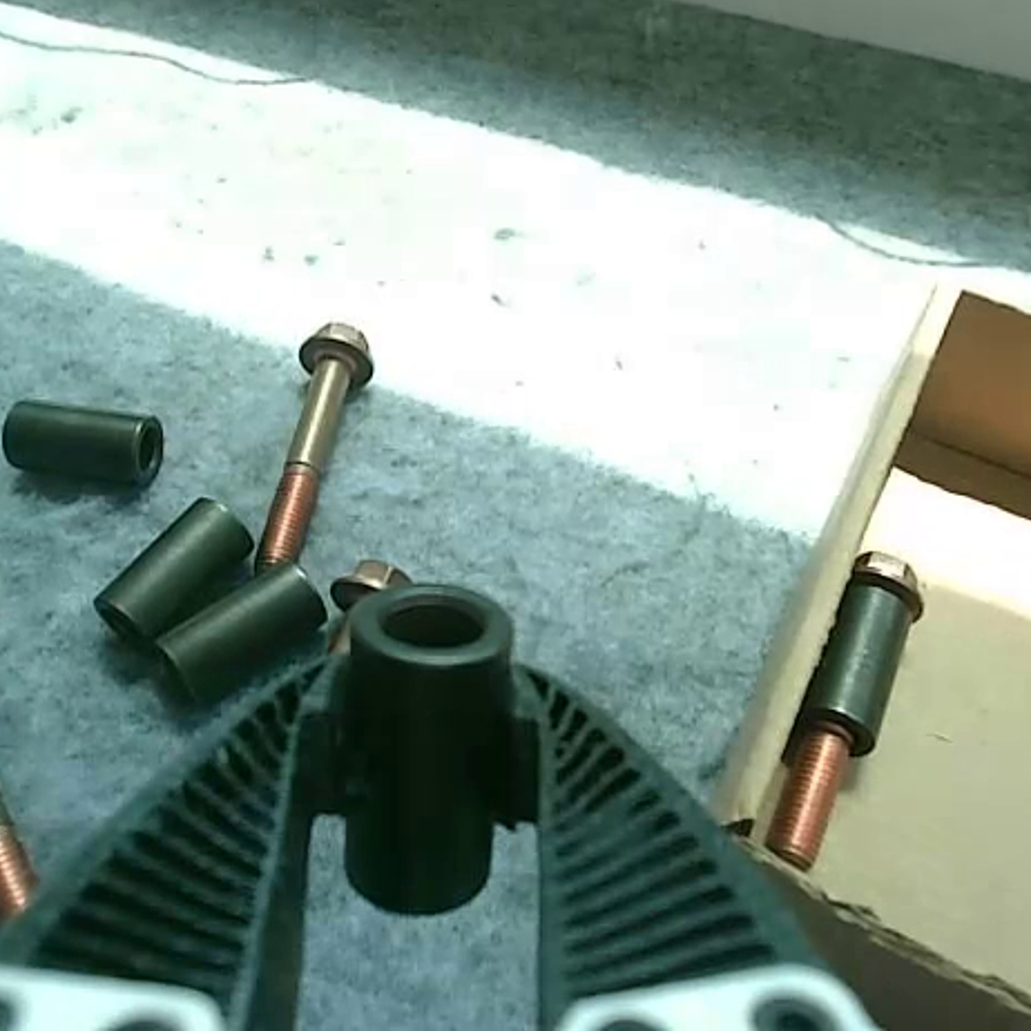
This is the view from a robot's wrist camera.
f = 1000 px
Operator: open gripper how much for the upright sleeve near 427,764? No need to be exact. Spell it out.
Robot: Twenty-one millimetres.
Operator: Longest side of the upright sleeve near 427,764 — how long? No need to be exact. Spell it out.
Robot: Thirty-nine millimetres.
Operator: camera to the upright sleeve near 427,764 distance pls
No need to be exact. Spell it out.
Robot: One hundred fifteen millimetres.
